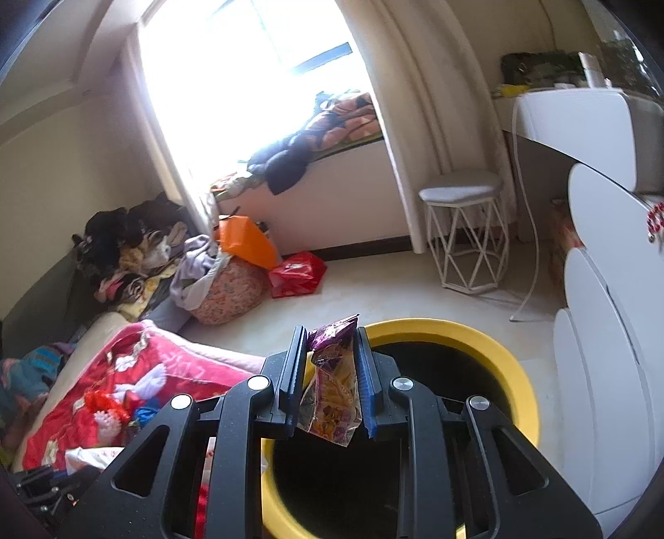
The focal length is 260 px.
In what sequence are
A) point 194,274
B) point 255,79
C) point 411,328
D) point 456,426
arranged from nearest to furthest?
point 456,426, point 411,328, point 194,274, point 255,79

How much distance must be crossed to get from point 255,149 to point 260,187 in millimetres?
366

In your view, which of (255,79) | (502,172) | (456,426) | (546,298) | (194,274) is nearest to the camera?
(456,426)

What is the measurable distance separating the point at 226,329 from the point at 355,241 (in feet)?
3.147

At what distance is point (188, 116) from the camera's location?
5.067 ft

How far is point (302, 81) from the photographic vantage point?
5.331ft

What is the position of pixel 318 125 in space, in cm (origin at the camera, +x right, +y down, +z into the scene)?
(-6.3, -78.2, 119.5)

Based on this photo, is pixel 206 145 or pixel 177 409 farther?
pixel 206 145

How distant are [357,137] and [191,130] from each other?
1.399 metres

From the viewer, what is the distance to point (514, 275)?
2.960 ft

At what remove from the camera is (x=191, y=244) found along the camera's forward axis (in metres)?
1.437

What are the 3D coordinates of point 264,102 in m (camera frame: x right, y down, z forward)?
(-0.575, -1.476, 1.803)

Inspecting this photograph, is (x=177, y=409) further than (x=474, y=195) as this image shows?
No

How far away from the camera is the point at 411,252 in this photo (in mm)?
1395

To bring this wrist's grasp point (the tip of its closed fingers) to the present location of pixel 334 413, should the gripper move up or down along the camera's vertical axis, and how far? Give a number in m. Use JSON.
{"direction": "down", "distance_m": 0.042}

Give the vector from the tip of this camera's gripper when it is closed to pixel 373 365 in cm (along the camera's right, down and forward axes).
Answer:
(1.4, -0.2, -4.1)

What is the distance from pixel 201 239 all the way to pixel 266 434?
165.9cm

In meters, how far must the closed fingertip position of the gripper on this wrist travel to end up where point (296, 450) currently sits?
0.198

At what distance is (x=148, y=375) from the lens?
320mm

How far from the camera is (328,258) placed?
1.681 metres

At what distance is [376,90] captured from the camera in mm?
791

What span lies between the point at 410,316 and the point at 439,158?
709 mm

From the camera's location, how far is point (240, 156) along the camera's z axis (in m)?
1.904

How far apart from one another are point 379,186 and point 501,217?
2.168 ft

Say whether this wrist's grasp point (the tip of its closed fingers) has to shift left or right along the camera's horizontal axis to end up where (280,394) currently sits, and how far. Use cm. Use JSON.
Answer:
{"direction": "left", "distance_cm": 1.8}

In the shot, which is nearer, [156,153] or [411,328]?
[411,328]

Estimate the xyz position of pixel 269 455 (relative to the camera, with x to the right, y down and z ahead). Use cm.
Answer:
(-6.0, 18.1, 19.8)
